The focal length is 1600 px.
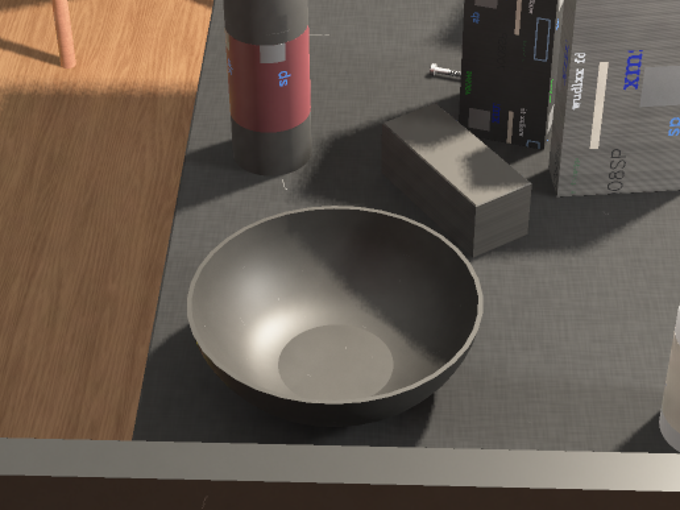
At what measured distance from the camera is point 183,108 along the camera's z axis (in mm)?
2820

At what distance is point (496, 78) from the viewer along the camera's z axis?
3.915 ft

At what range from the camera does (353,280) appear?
3.543 feet

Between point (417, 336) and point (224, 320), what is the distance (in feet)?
0.413

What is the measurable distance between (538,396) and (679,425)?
94 millimetres

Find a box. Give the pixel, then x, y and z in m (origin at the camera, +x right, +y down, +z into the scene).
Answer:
[633, 75], at (0.202, -0.124, 1.111)

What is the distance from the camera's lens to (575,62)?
1.100 metres

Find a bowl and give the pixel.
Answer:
[335,314]

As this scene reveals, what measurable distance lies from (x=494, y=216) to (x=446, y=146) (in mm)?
69

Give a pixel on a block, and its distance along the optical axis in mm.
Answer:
[456, 179], 1116 mm

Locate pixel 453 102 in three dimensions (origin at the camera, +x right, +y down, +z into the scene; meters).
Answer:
(0.090, -0.121, 1.270)

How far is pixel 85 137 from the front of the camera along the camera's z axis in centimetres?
275.7

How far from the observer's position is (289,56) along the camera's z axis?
1136 millimetres

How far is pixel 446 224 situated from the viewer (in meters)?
1.140

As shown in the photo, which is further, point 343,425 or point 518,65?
point 518,65

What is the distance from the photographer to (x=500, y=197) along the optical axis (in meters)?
1.103

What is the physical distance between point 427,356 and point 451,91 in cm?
31.9

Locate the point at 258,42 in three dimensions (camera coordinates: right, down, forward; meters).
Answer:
(-0.057, -0.149, 1.124)
